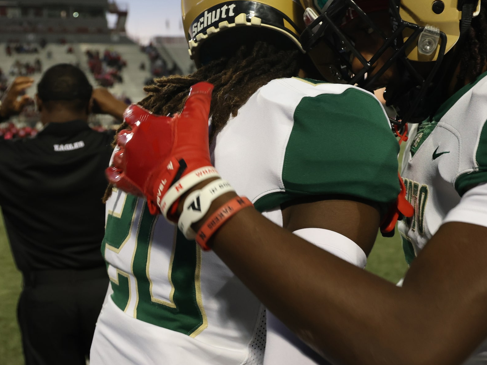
Q: The orange wristband at (220, 220) length? Measure in cm.
A: 6.3
Q: is the orange wristband at (220, 220) over 3cm wide
True or false?
A: false
Q: The white wristband at (184, 186), length end to end? Measure in cm.
A: 7.0
Q: Jaw opening for the red football glove at (163, 150)? Measure in cm.
A: 10.9
